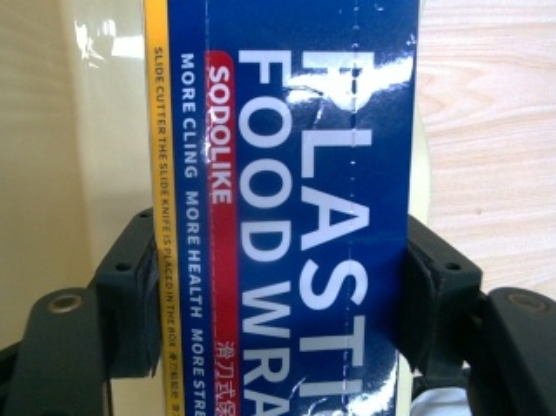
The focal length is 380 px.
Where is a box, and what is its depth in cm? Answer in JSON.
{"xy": [290, 209], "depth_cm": 7.8}
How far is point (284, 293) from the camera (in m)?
0.081
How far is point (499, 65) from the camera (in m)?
0.279
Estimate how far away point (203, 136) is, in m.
0.074
